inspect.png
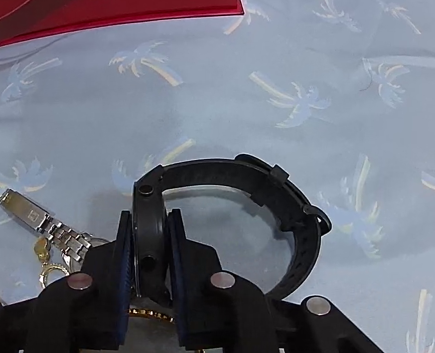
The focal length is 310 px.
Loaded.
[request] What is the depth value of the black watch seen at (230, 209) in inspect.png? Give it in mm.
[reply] 146 millimeters
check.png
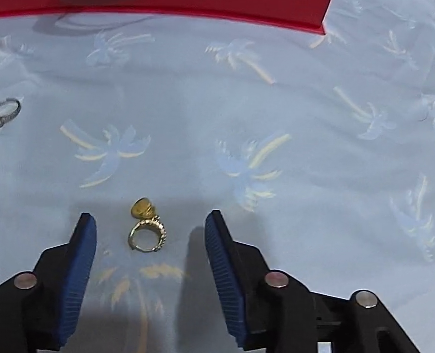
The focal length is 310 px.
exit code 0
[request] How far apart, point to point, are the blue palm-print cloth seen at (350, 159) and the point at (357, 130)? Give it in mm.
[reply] 25 millimeters
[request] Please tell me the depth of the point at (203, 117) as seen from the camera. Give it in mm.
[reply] 174 millimeters
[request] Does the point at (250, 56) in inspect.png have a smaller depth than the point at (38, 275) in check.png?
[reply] no
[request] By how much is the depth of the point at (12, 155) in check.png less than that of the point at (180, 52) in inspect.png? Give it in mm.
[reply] 55 millimeters
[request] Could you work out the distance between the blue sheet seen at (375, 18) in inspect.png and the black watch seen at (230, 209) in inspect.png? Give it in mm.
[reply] 232 millimeters
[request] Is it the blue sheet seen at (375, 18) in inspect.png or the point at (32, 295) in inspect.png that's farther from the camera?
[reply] the blue sheet seen at (375, 18) in inspect.png
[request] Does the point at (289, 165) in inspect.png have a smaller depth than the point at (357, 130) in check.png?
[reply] yes
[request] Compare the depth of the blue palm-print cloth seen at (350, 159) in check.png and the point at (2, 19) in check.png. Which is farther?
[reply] the point at (2, 19) in check.png
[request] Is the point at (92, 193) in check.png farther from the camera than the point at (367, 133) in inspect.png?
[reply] no
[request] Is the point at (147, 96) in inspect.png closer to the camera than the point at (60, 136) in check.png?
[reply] no
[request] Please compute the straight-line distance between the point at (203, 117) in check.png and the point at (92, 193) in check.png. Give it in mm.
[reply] 75 millimeters
